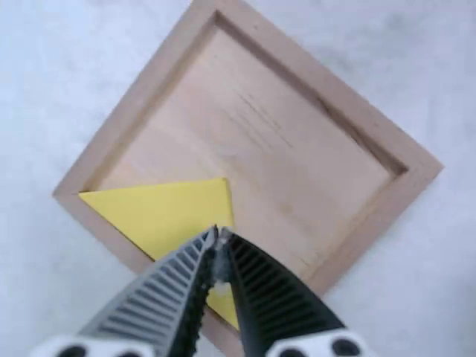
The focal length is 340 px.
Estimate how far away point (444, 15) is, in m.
0.13
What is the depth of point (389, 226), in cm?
13.7
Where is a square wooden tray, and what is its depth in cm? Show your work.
Location: (327, 83)
Edge pixels: (131, 88), (349, 267)
Size in pixels = sqrt((349 - 131)**2 + (267 - 88)**2) = 282 px
True size ~ 11.7 cm
Depth = focal length * true size / size in pixels = 340 * 11.7 / 282 = 14.1 cm
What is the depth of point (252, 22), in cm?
13.2
